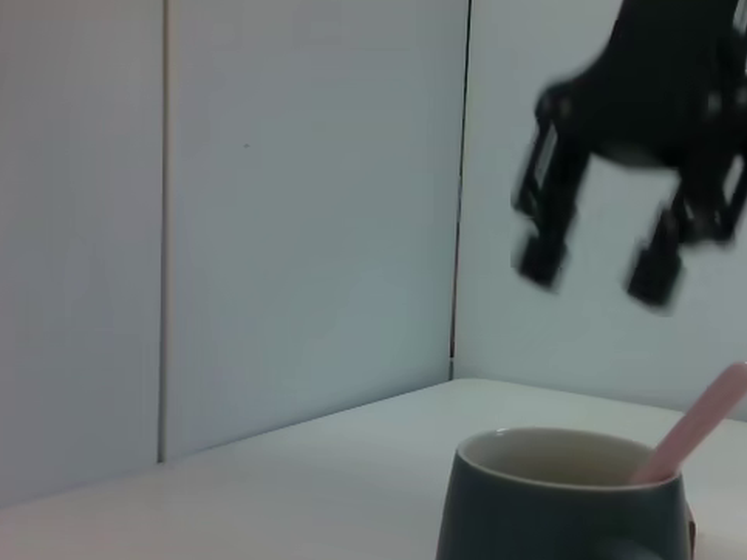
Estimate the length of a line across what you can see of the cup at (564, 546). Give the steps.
Real size ~ 8.0 cm
Endpoints: (440, 546), (687, 546)
Apparent size = 687 - 440 = 247 px
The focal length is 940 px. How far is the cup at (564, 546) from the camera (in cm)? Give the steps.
Distance = focal length * real size / apparent size = 940 * 8.0 / 247 = 30.4 cm
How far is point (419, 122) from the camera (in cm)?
86.3
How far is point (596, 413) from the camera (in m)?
0.82
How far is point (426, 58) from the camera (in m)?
0.86
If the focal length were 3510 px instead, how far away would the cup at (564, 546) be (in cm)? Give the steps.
Distance = focal length * real size / apparent size = 3510 * 8.0 / 247 = 113.7 cm
